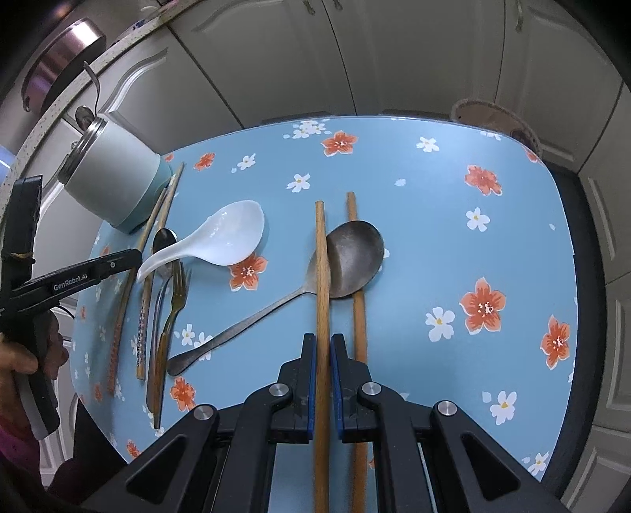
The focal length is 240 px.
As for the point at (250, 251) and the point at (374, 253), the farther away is the point at (250, 251).
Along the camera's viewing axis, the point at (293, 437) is sixty-five millimetres out.
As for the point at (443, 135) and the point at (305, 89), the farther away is the point at (305, 89).
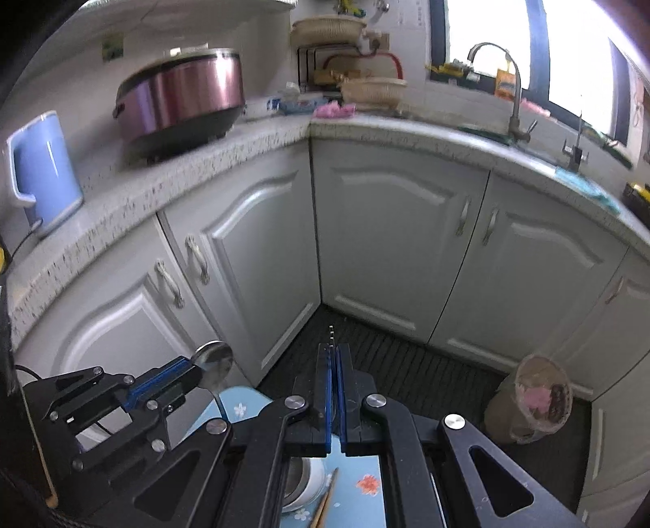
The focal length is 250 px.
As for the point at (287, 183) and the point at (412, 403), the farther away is the point at (412, 403).
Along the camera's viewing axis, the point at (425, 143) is four hundred thirty-three millimetres out.
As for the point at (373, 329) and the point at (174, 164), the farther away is the point at (373, 329).
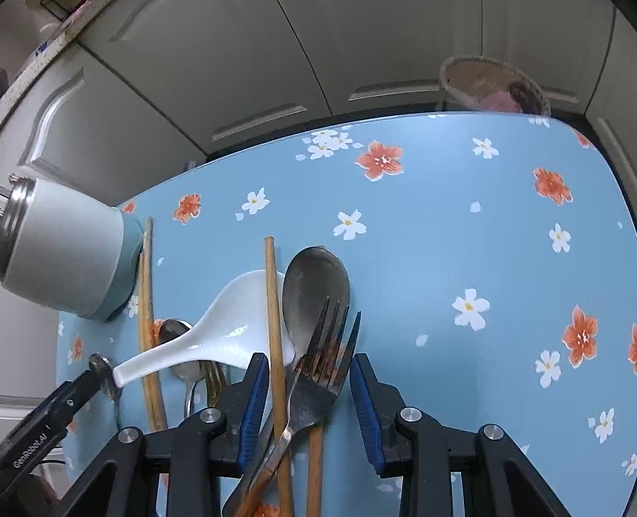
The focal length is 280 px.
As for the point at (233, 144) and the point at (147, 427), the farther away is the point at (233, 144).
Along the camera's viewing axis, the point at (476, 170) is one hundred forty-five millimetres out.
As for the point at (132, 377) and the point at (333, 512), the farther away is the point at (132, 377).
